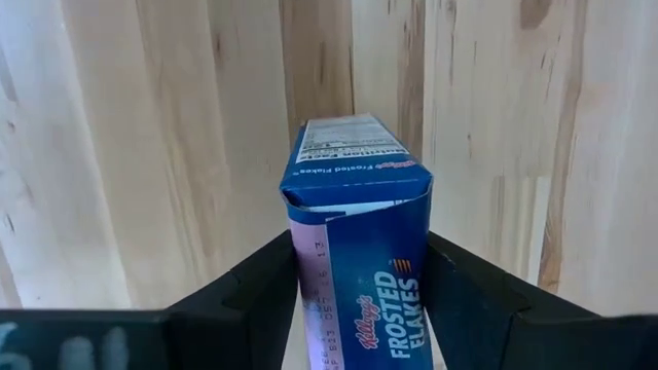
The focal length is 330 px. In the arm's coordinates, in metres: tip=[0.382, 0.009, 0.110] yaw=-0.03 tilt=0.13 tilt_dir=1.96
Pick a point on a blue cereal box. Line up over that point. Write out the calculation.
Blue cereal box: at (355, 183)
Spot straight below the gripper: (361, 245)
Gap right in the picture ≈ -0.003 m
Gap up in the picture ≈ 0.027 m
Picture right, in the arm's axes = (cos(yaw), sin(yaw)) = (cos(-0.03), sin(-0.03)) = (1.000, -0.030)
Picture up, in the arm's axes = (-sin(yaw), cos(yaw)) = (0.030, 1.000)
Move = gap right × picture right + gap up × picture up = -0.003 × (1.000, -0.030) + 0.027 × (0.030, 1.000) = (-0.002, 0.027) m
Goal = tip + move = (0.382, 0.009) + (-0.002, 0.027) = (0.380, 0.036) m
Length of the move = √((-0.002)² + 0.027²) = 0.027 m
Already lined up (within 0.02 m)? 0.027 ≥ 0.02, so no
